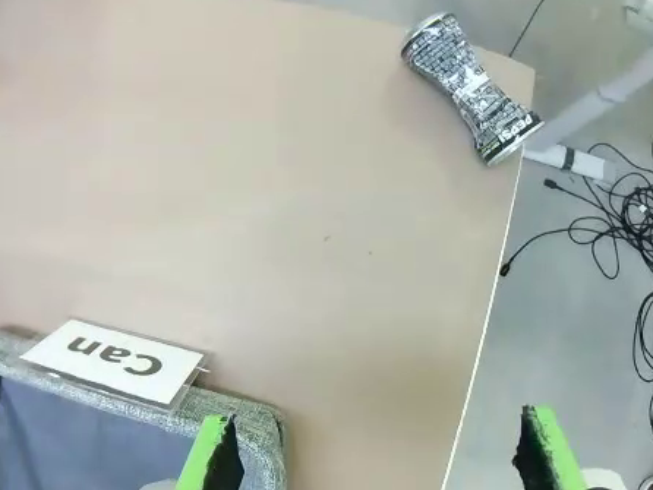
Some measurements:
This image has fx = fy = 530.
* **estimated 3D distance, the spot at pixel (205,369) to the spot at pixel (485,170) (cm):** 25.6
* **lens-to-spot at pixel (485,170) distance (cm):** 38.6
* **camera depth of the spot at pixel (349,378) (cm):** 37.2
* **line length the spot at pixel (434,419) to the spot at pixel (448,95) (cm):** 23.8
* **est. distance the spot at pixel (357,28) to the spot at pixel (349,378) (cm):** 27.0
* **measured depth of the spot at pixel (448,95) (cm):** 36.7
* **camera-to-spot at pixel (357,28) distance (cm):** 39.7
